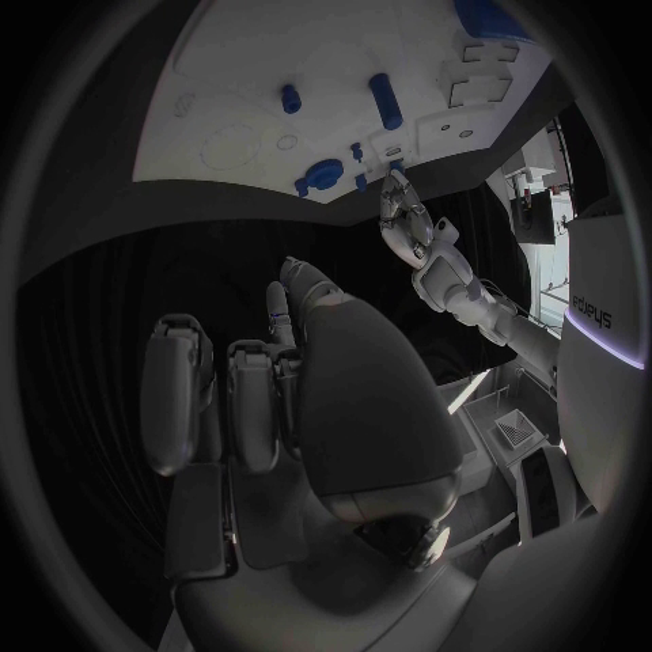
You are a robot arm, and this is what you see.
1. From the camera, how far is the spot at pixel (370, 200) in centimetres? Roughly is fine. Tell me briefly.
Estimated at 50 centimeters.
2. Find the depth of the spot at pixel (280, 122). Give it in centimetres. Roughly is fine. Tell me briefly.
Somewhere near 13 centimeters.
3. Camera distance of the spot at pixel (473, 421) in centimetres? Roughly is fine. Tell me briefly.
Looks like 196 centimeters.
